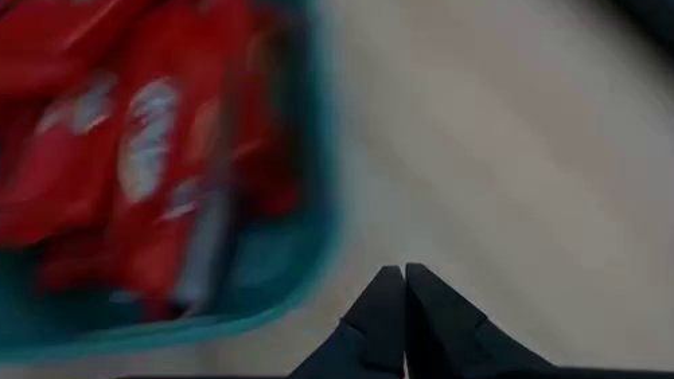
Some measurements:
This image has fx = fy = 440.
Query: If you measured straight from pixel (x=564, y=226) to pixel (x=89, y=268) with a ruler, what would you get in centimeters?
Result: 17.5
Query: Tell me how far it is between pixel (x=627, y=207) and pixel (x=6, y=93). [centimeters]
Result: 23.1
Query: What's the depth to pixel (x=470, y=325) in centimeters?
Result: 7.1
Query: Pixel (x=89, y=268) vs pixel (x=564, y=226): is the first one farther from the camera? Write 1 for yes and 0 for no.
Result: 0
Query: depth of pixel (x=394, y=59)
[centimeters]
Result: 19.8
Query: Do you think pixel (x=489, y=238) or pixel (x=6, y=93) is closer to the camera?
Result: pixel (x=6, y=93)
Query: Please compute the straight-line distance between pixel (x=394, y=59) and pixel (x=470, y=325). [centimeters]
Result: 15.0
